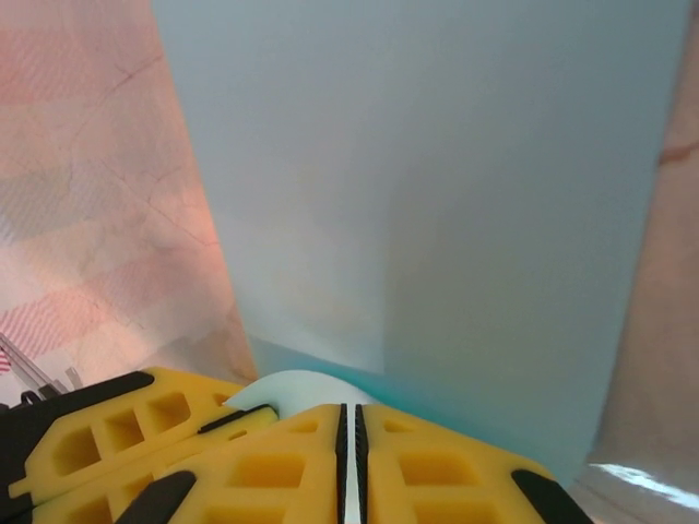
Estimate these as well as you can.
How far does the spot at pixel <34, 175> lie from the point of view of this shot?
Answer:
Roughly 20.6 centimetres.
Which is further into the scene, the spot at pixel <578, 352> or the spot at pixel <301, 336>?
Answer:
I think the spot at pixel <301, 336>.
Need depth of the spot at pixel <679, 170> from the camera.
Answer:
5.1 centimetres.
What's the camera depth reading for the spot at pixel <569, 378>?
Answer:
Its depth is about 7.1 centimetres.
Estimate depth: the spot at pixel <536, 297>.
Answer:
The spot at pixel <536, 297> sits about 6.9 centimetres away.
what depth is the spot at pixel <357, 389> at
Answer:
That's 10.8 centimetres.
